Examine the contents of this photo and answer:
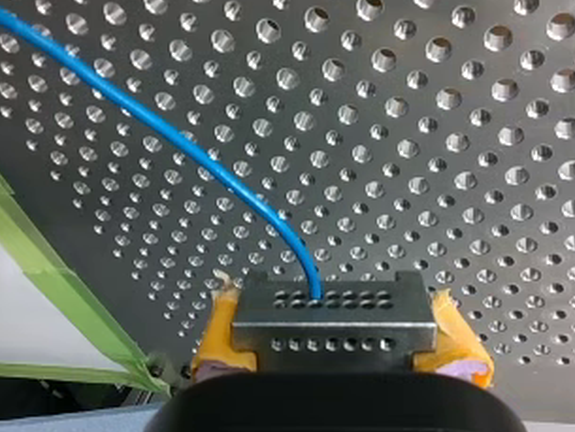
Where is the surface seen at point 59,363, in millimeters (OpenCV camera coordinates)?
(-196, 127, 501)

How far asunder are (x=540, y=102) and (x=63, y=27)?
0.193 meters

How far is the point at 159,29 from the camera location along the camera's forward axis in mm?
231

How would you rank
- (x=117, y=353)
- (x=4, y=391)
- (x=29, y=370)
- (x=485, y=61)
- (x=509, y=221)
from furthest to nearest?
(x=4, y=391) → (x=29, y=370) → (x=117, y=353) → (x=509, y=221) → (x=485, y=61)

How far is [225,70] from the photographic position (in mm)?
235

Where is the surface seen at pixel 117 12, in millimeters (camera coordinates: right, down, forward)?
(-66, -80, 232)

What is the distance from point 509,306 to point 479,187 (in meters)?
0.080

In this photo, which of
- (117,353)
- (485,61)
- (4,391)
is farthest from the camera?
(4,391)

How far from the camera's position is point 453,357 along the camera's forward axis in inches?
4.25

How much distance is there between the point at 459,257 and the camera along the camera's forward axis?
0.880 feet

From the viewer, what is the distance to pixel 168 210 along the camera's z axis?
30.8cm

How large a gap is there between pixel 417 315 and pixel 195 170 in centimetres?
18.9

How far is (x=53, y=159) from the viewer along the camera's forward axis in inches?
12.05

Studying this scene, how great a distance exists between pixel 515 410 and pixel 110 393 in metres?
0.851

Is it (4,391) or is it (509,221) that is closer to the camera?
(509,221)

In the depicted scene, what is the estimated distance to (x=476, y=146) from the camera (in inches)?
8.80

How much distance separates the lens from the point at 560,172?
221 mm

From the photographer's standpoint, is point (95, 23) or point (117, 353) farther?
point (117, 353)

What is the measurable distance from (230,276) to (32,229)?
12.7 cm

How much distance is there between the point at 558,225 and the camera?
9.35 inches

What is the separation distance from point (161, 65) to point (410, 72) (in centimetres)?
10.4

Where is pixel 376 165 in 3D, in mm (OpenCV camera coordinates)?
(38, -22, 245)
